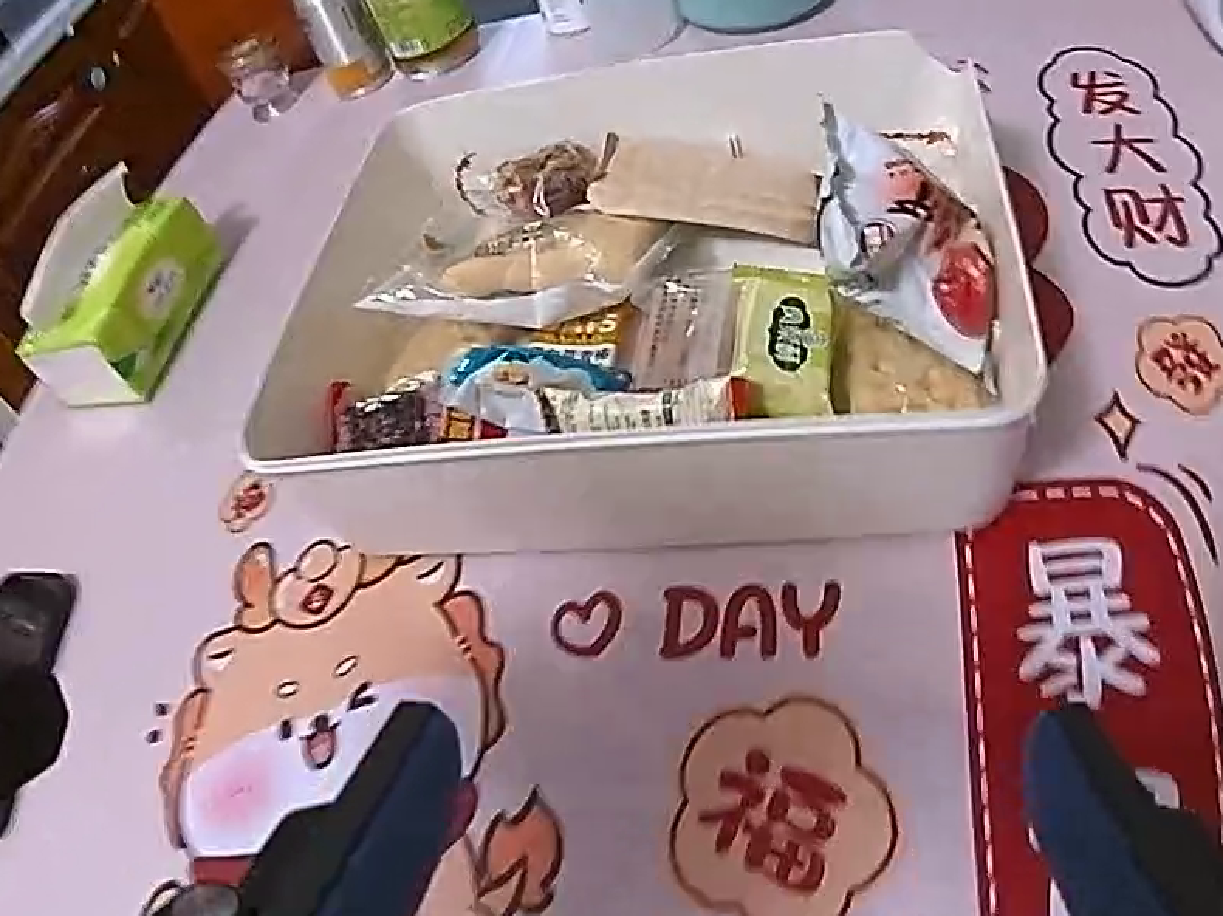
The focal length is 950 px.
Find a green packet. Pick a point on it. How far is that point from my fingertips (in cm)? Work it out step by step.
Where the fingertips would meet: pixel (749, 724), depth ~ 12.9 cm
Green packet: pixel (785, 310), depth ~ 37.2 cm
Forward = object depth - fingertip depth = 37.2 - 12.9 = 24.3 cm
Right of the fingertips ~ 1.7 cm
Down from the fingertips ~ -9.7 cm
Total distance = sqrt(forward**2 + right**2 + down**2) = sqrt(24.3**2 + 1.7**2 + (-9.7)**2) = 26.2 cm
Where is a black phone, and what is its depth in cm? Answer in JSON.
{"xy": [28, 610], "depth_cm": 42.1}
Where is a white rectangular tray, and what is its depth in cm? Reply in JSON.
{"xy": [932, 469], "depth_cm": 31.6}
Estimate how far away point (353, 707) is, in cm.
36.6
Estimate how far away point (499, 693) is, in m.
0.360
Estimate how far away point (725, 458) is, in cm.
31.6
